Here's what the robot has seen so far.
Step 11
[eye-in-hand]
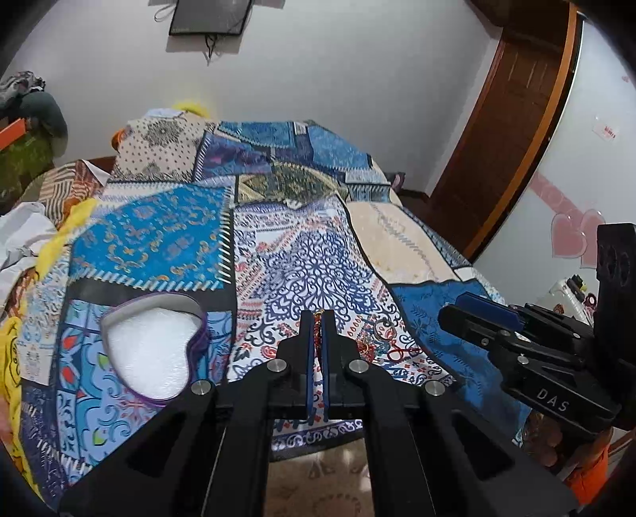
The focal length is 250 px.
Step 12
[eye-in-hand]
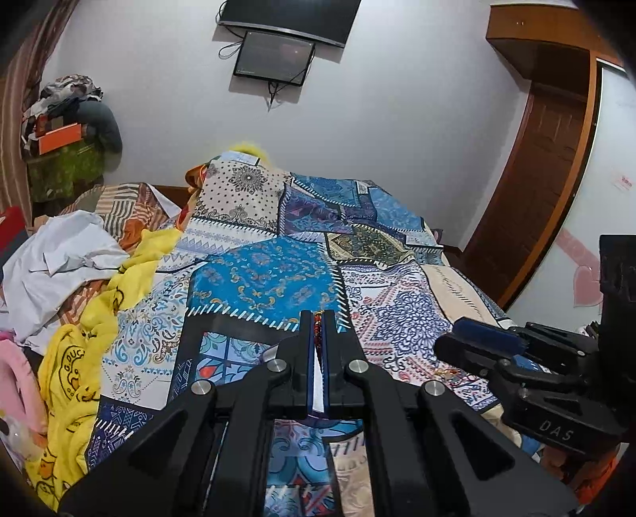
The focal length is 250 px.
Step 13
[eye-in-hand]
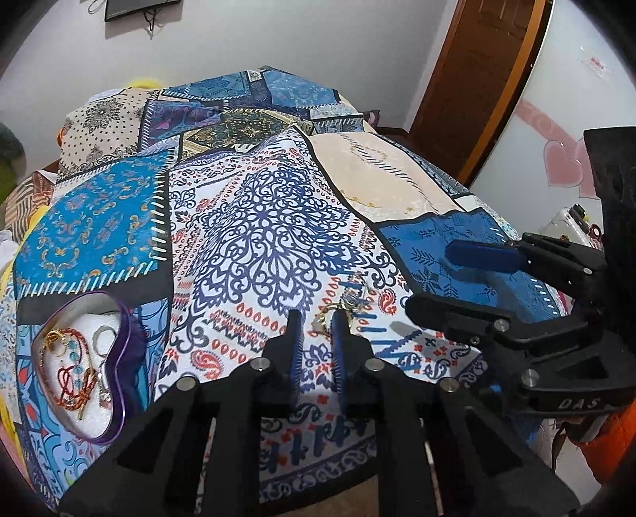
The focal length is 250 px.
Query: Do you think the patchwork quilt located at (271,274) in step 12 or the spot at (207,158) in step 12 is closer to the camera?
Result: the patchwork quilt located at (271,274) in step 12
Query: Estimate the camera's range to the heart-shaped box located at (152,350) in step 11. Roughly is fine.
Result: 15 centimetres
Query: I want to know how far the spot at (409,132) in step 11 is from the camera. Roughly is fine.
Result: 167 centimetres
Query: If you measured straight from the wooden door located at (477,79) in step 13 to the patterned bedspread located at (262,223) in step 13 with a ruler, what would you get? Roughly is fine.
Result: 197 centimetres
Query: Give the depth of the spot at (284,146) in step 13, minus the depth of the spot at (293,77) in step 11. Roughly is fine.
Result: -92 centimetres
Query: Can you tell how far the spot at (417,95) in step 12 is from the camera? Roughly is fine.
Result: 130 centimetres
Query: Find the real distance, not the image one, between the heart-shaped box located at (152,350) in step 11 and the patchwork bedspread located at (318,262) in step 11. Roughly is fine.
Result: 18 centimetres
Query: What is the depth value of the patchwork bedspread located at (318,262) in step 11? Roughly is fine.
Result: 24 centimetres
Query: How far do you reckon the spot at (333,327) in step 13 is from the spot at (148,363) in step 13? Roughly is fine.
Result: 13 centimetres
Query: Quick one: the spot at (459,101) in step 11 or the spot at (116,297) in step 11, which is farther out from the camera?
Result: the spot at (459,101) in step 11
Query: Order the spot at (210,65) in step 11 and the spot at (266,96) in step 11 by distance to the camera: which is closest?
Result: the spot at (210,65) in step 11
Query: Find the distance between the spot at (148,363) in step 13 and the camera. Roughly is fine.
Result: 12 centimetres
